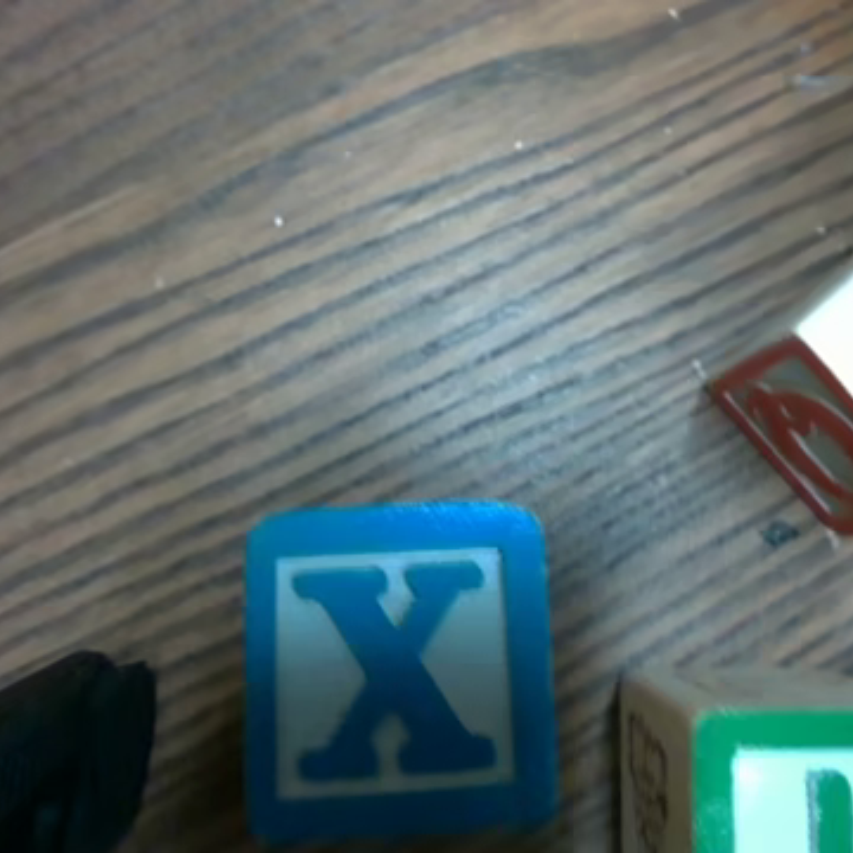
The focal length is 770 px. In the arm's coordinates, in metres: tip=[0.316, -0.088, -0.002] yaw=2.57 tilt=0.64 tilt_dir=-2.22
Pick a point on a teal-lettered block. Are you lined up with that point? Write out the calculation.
Teal-lettered block: at (399, 695)
Where the gripper would land if lowered vertically: (493, 701)
Gap right in the picture ~ -0.009 m
Gap up in the picture ~ 0.003 m
Picture right, in the arm's axes = (cos(yaw), sin(yaw)) = (cos(2.57), sin(2.57)) = (-0.841, 0.541)
Picture up, in the arm's axes = (-sin(yaw), cos(yaw)) = (-0.541, -0.841)
Move = gap right * picture right + gap up * picture up = -0.009 * (-0.841, 0.541) + 0.003 * (-0.541, -0.841) = (0.006, -0.007) m
Goal = tip + move = (0.316, -0.088) + (0.006, -0.007) = (0.322, -0.095) m
Length of the move = sqrt(0.006**2 + (-0.007)**2) = 0.009 m
Lined up (within 0.02 m)? 0.009 < 0.02, so yes
